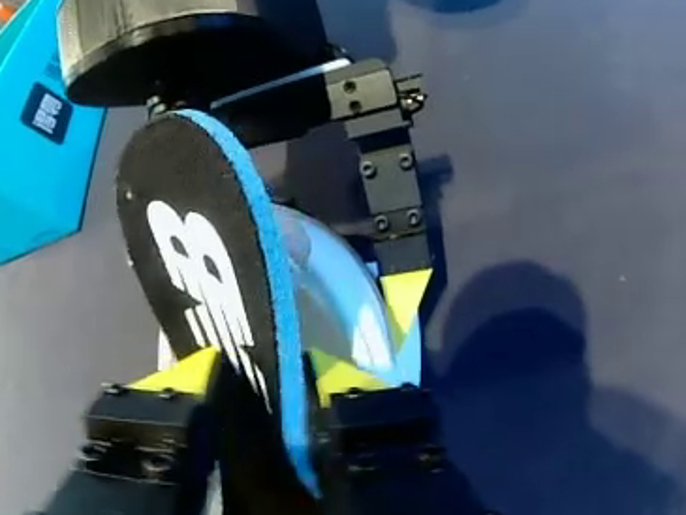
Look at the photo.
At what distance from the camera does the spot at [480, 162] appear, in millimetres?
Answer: ~203 millimetres.
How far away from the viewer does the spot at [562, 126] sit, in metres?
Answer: ~0.188 metres.
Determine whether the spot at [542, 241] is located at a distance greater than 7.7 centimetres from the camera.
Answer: Yep.
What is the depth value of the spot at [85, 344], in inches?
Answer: ~10.8 inches.
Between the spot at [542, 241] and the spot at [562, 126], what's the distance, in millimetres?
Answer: ~66 millimetres.
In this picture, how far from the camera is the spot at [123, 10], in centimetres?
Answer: ~6.9 centimetres.
